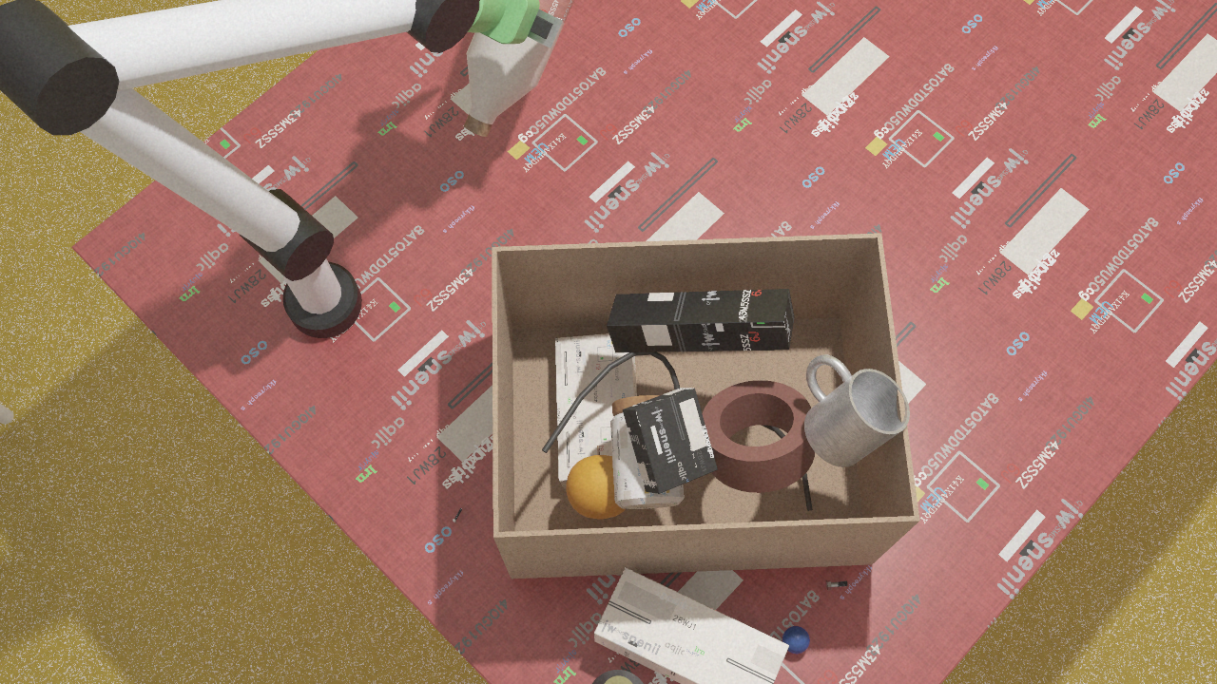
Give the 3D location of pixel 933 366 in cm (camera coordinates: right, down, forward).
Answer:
(38.2, 2.9, 142.4)

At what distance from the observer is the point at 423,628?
6.884 feet

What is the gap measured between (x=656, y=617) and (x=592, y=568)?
0.296 ft

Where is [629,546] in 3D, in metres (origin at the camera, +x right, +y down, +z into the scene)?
(0.021, 0.202, 1.195)

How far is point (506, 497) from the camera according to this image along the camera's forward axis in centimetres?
124.2

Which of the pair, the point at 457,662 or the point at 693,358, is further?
the point at 457,662

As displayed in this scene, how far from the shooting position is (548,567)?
128.1cm

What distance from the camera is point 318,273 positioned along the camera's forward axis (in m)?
1.328

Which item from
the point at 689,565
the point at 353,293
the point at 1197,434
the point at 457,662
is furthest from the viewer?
the point at 1197,434

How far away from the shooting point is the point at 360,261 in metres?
1.473

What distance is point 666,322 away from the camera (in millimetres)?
1232

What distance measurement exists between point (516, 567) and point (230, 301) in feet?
1.615

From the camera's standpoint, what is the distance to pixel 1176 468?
220.1cm

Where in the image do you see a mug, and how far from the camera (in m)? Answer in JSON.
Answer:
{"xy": [841, 419], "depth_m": 1.157}

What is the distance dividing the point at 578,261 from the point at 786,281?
24.0 cm

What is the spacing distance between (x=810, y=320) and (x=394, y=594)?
1029 millimetres

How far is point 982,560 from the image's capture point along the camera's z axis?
52.84 inches

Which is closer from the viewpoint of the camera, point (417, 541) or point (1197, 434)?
point (417, 541)
